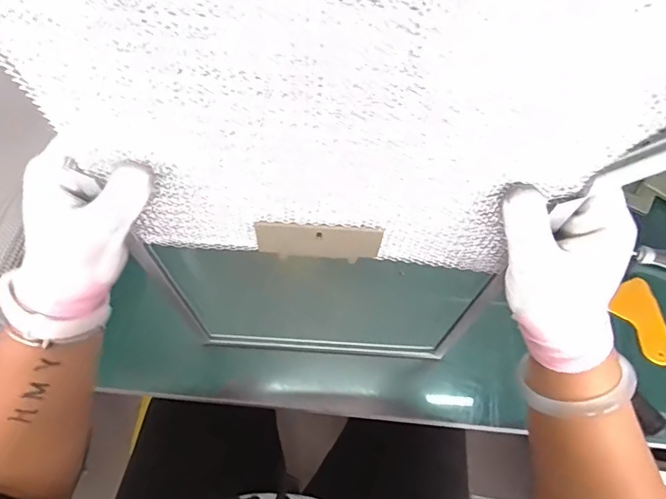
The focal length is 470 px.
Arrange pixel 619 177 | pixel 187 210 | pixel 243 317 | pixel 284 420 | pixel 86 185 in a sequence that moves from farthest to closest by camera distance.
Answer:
pixel 284 420 → pixel 243 317 → pixel 187 210 → pixel 86 185 → pixel 619 177

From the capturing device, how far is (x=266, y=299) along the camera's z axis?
2.553ft

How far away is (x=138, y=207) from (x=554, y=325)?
10.24 inches

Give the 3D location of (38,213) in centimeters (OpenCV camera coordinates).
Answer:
(-17.4, -2.1, 27.3)

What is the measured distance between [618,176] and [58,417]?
0.40 metres

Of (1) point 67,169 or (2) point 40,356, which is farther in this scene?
(2) point 40,356

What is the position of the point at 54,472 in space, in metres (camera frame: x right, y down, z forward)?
(-0.214, 0.172, 0.359)

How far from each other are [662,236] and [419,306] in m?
0.38

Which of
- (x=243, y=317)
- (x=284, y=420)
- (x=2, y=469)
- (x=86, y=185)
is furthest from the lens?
(x=284, y=420)

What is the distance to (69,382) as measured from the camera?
0.34 metres

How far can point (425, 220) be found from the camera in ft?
0.98

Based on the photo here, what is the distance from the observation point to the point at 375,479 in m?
0.67

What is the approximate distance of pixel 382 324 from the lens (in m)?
0.73

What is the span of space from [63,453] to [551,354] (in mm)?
366

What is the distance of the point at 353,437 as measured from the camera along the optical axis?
2.318 ft

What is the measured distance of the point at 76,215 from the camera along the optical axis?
0.27 m

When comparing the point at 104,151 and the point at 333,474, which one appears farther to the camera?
the point at 333,474

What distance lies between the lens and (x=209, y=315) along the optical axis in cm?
76.4

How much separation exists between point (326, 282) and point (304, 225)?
0.47 meters

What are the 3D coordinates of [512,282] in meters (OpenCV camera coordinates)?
(0.109, 0.020, 0.287)

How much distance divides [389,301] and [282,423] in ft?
1.70

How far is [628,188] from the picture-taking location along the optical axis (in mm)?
672
